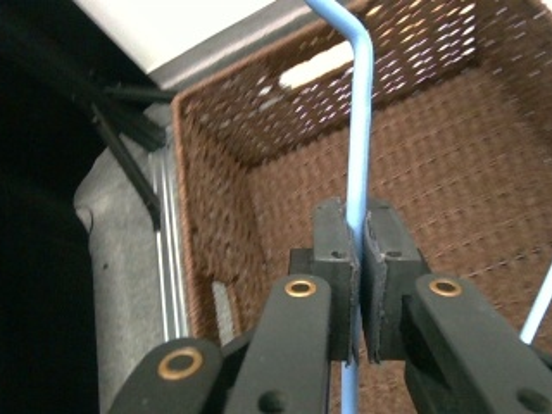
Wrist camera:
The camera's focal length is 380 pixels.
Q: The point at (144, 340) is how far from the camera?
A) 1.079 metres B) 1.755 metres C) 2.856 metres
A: A
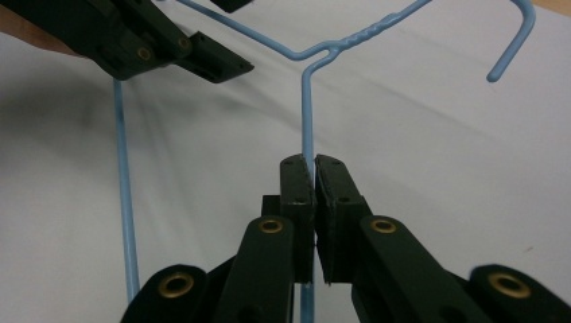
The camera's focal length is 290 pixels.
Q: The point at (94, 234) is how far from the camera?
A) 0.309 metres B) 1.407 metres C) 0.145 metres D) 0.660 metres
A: C
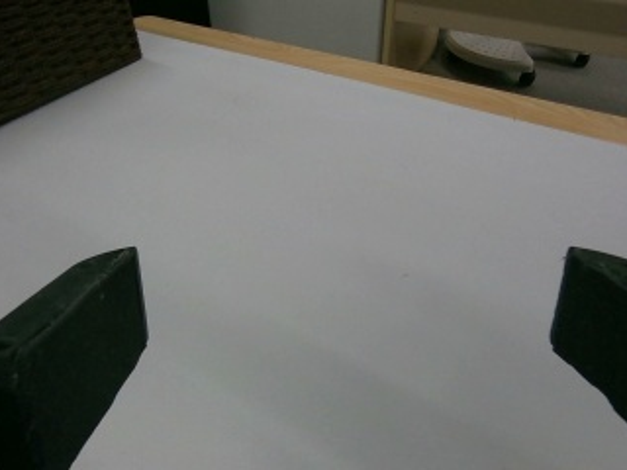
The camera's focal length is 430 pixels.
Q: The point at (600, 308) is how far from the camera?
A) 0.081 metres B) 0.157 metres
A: A
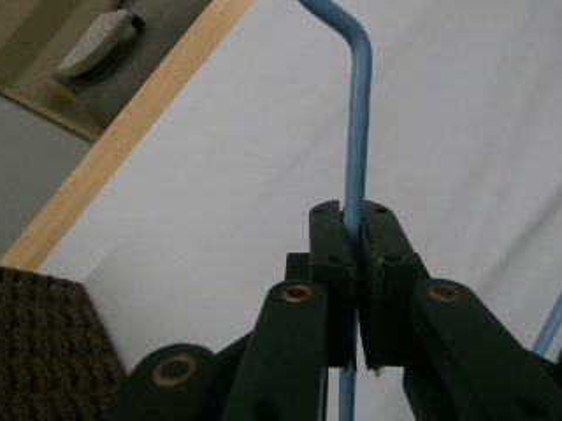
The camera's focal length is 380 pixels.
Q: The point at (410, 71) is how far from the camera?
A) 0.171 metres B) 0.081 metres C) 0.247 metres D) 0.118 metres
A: C
